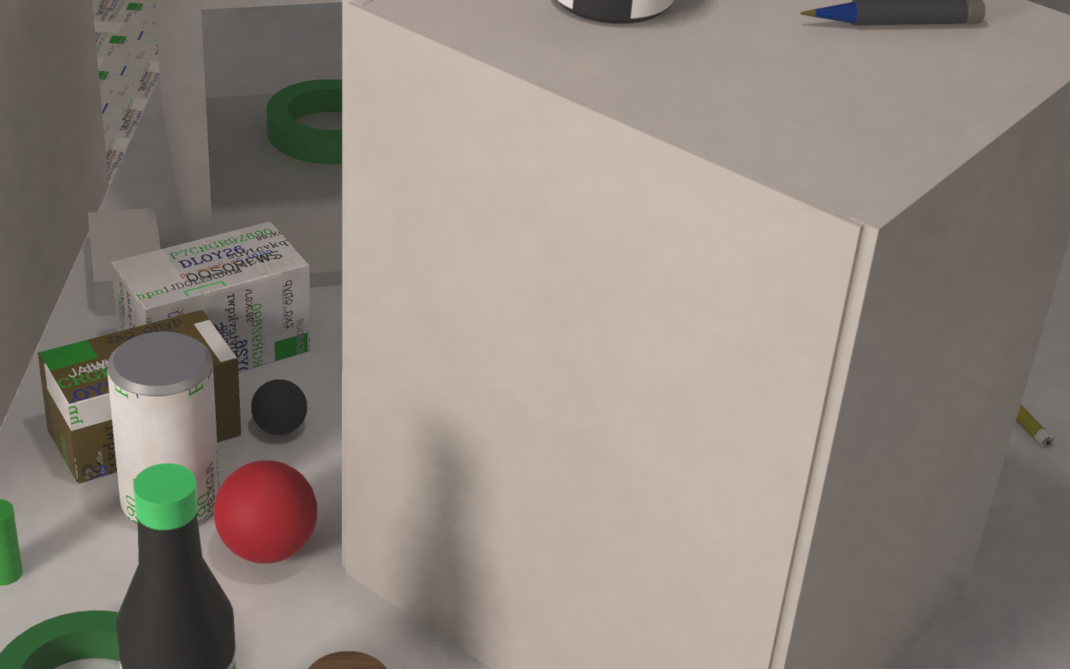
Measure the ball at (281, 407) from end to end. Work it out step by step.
Real span ≈ 3.9 cm
Endpoints: (251, 407), (307, 407)
Apparent span = 307 − 251 = 56 px
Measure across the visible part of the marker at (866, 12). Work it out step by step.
Real span ≈ 9.9 cm
Endpoints: (801, 12), (985, 12)
Apparent span = 985 − 801 = 184 px
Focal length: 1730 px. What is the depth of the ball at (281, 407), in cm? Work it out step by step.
Distance from the camera = focal length × real span / apparent span = 1730 × 3.9 / 56 = 120.5 cm
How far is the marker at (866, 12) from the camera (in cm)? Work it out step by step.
Distance from the camera = focal length × real span / apparent span = 1730 × 9.9 / 184 = 93.1 cm
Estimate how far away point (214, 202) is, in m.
1.457
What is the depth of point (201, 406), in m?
1.103
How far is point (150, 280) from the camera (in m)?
1.243
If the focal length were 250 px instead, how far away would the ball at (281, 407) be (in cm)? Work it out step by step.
Distance from the camera = focal length × real span / apparent span = 250 × 3.9 / 56 = 17.4 cm
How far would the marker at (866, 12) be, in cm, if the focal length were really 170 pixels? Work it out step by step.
Distance from the camera = focal length × real span / apparent span = 170 × 9.9 / 184 = 9.1 cm
